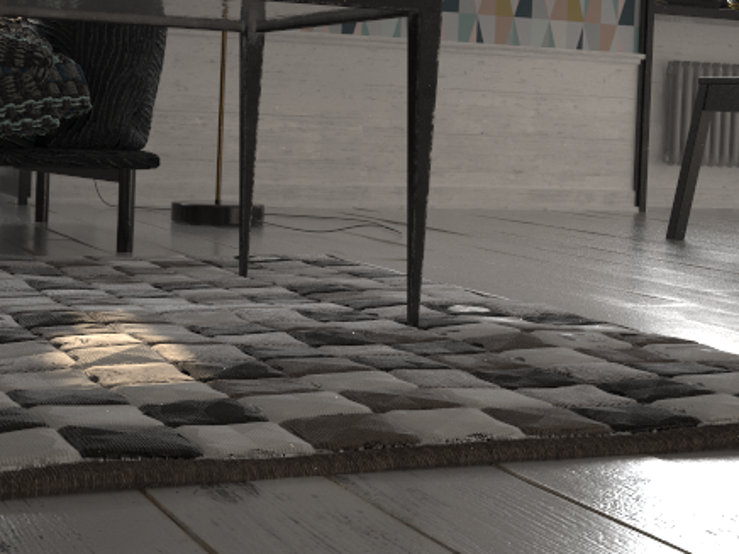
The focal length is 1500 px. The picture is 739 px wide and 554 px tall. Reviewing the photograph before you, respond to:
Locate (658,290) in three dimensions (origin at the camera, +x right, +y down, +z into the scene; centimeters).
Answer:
(55, 3, 283)

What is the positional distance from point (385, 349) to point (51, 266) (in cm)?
105

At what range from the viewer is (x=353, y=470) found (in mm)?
1278

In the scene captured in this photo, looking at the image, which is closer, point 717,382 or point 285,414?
point 285,414

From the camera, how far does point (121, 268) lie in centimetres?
270

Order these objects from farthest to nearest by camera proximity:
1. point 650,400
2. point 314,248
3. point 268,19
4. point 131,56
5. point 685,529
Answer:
point 314,248 → point 131,56 → point 268,19 → point 650,400 → point 685,529

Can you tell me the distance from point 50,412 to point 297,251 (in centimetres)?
202

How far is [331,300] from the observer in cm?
233

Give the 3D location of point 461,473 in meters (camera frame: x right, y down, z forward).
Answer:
(0.08, 0.17, 1.30)

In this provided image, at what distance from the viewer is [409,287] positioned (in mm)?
2040

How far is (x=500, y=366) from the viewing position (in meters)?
1.72

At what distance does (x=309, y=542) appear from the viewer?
107 cm

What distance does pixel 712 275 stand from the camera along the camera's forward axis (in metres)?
3.19

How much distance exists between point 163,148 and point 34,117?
1.91 metres

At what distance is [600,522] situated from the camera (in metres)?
1.15

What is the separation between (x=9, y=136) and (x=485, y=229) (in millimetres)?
1685

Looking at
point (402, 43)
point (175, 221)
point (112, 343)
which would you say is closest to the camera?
point (112, 343)

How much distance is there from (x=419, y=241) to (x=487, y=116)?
134 inches

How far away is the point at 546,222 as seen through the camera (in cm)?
473

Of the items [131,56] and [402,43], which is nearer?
[131,56]

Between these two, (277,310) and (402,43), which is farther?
(402,43)

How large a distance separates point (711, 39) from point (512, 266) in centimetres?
322

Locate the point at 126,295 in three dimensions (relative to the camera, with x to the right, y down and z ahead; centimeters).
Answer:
(-37, 3, 232)
